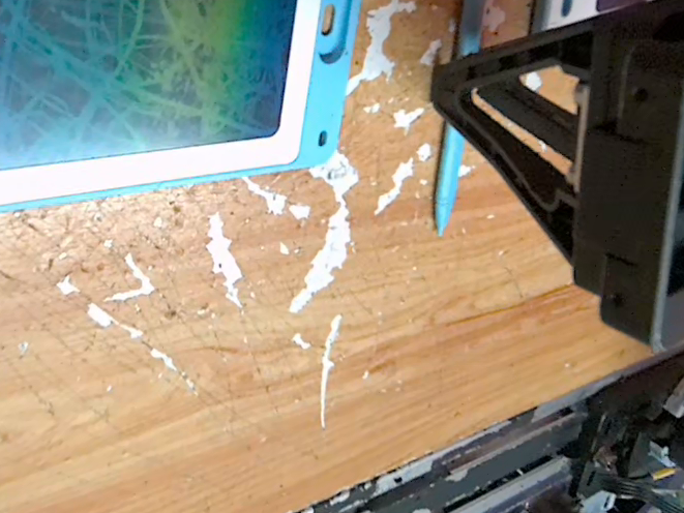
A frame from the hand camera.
Depth to the surface at column 323, row 428, please. (Unit: inches) Reply in plain English. -> About 11.9 in from the camera.
Depth to the surface at column 300, row 488, please. (Unit: inches) Reply in plain English. -> About 12.2 in from the camera.
Depth to the surface at column 596, row 397, please. (Unit: inches) Reply in plain English. -> About 18.3 in from the camera.
Depth to the surface at column 349, row 305, please. (Unit: inches) Reply in plain English. -> About 11.0 in from the camera.
